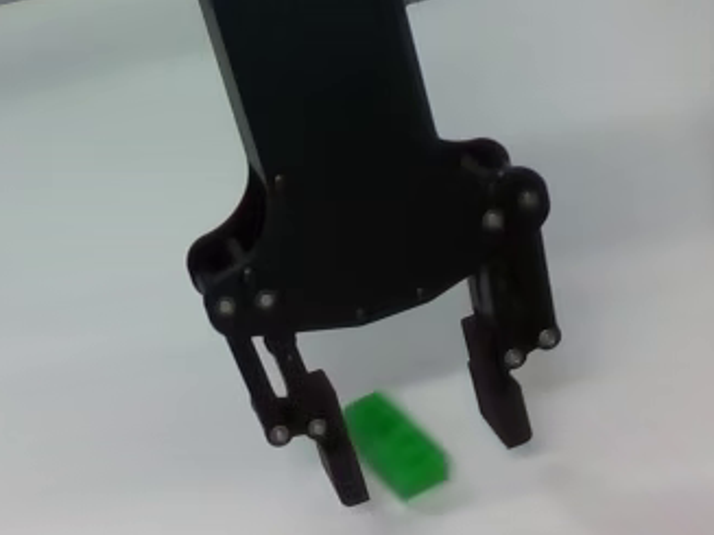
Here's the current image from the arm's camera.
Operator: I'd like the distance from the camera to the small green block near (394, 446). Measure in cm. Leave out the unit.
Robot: 36.5
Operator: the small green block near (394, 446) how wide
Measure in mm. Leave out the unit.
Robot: 18
